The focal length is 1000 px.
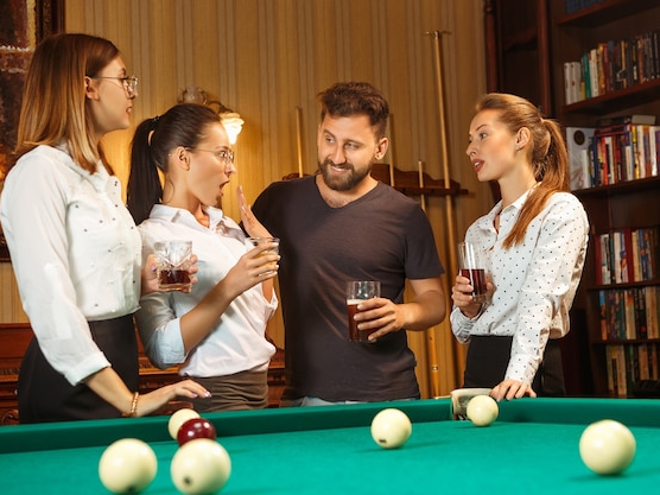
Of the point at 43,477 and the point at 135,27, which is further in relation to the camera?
the point at 135,27

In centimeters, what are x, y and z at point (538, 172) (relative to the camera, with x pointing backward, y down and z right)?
(-327, -25, 68)

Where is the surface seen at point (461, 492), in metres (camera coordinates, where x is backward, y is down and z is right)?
(-1.36, 0.33, 0.18)

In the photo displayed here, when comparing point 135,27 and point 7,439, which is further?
point 135,27

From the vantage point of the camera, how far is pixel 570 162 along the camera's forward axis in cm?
541

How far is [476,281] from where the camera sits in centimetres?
296

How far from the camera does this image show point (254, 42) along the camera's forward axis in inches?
224

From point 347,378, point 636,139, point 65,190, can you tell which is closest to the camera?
point 65,190

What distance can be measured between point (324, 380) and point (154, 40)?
2824 mm

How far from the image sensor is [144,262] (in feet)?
9.42

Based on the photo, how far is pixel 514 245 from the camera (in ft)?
10.0

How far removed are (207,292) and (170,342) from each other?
0.79 feet

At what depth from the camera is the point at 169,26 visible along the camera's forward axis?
18.0 feet

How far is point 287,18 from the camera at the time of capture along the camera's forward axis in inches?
229

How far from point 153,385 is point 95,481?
9.84 feet

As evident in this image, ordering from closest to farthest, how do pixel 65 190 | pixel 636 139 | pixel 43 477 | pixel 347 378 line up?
pixel 43 477 < pixel 65 190 < pixel 347 378 < pixel 636 139

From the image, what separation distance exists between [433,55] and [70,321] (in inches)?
168

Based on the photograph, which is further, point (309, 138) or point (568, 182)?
point (309, 138)

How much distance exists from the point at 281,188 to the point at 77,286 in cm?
124

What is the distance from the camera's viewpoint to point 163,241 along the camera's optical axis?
2630mm

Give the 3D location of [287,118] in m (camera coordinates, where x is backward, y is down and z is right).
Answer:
(-5.71, -0.74, -0.24)

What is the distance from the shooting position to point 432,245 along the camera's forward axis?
3.48m

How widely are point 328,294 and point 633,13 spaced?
3.09 m
